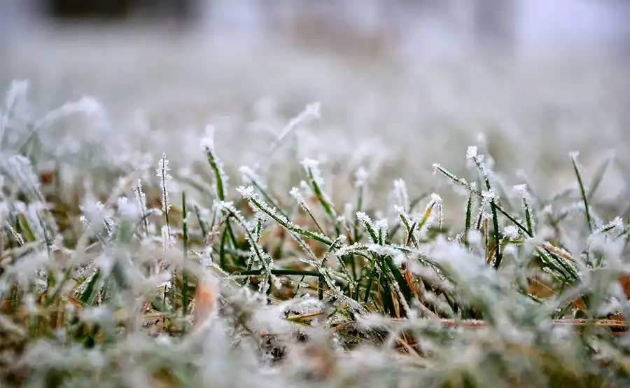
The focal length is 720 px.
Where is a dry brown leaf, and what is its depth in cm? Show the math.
Location: (205, 300)
Edges: (199, 327), (211, 274)
Size in pixels = √((211 - 199)² + (327 - 274)²) = 54 px
Physical size ≈ 1.3 cm
Depth = focal length × physical size / size in pixels = 720 × 1.3 / 54 = 17.3 cm
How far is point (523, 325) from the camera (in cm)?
15.9
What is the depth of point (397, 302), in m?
0.193
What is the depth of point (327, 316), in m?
0.192
